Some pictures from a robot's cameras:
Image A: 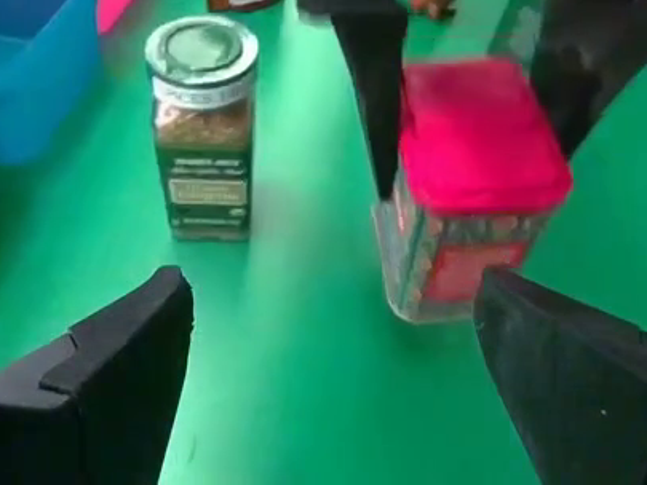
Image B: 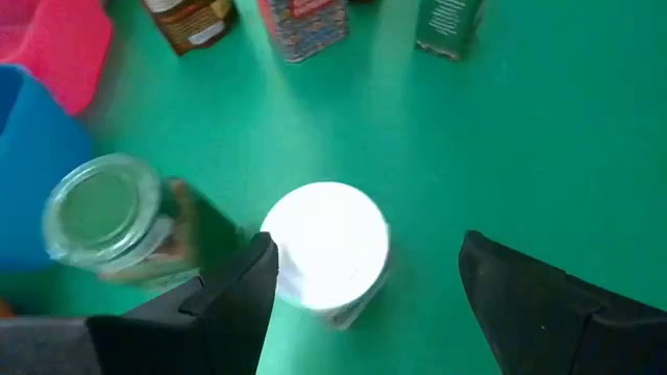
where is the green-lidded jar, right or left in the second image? left
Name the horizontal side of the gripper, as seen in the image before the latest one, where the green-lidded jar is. left
